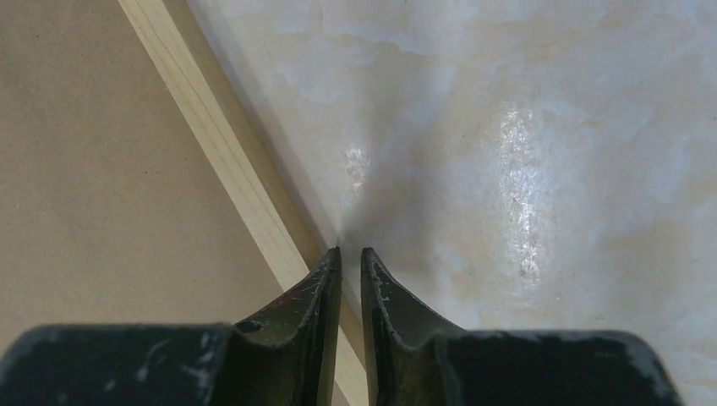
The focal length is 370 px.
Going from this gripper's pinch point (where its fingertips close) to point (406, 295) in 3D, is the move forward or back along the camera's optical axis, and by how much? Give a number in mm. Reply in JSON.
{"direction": "back", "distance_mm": 54}

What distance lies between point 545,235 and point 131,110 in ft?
0.565

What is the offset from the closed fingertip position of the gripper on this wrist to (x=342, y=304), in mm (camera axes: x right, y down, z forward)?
(-3, 22, 6)

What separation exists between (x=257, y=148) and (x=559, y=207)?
115 millimetres

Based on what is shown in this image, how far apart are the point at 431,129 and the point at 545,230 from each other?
0.056m

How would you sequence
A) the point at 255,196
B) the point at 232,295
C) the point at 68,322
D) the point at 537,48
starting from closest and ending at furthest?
the point at 537,48
the point at 255,196
the point at 232,295
the point at 68,322

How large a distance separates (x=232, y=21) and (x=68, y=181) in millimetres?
109

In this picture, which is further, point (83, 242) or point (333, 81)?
point (83, 242)

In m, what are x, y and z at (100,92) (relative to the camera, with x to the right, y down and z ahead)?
(-0.108, -0.047, 0.151)

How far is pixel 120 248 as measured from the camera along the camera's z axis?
173 mm

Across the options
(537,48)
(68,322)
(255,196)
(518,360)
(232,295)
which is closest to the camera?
(518,360)

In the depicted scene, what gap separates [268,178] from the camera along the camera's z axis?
0.144 meters

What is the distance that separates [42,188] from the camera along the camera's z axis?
17.1cm

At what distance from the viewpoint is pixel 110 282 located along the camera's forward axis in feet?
0.592

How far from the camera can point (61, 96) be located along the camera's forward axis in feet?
0.508

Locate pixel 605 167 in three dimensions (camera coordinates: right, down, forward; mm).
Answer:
(85, -13, 124)

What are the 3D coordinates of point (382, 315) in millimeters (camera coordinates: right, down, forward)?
(5, 25, 82)

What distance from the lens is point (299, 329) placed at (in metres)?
0.071

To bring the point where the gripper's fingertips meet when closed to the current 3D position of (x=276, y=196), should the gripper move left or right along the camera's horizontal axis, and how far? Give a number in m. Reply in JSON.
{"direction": "left", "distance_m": 0.028}

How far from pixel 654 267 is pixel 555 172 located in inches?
1.99

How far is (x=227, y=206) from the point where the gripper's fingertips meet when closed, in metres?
0.056

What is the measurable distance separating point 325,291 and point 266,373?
0.053 m

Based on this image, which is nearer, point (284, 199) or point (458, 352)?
point (458, 352)

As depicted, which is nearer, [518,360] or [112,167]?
[518,360]

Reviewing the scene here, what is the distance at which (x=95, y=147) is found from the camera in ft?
0.520

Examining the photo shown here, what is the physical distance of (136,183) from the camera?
0.524ft

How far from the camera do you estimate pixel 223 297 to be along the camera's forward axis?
169mm
